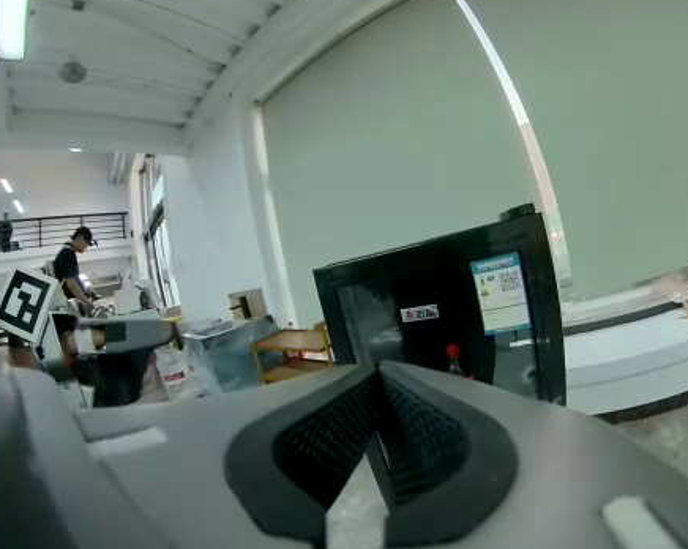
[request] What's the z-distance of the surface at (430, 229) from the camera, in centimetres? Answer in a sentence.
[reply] Looking through the camera, the surface at (430, 229) is about 111.3cm away.
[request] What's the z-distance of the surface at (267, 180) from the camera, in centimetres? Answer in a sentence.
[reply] The surface at (267, 180) is at a depth of 171.6cm.
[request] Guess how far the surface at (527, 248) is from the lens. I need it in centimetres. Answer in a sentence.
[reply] The surface at (527, 248) lies at roughly 24.1cm from the camera.
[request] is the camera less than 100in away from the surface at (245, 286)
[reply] Yes
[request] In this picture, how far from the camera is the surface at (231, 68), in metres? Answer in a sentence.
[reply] Relative to the camera, the surface at (231, 68) sits at a depth of 1.412m.
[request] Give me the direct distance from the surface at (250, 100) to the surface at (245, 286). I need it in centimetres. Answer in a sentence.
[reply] The distance from the surface at (250, 100) to the surface at (245, 286) is 150.0cm.
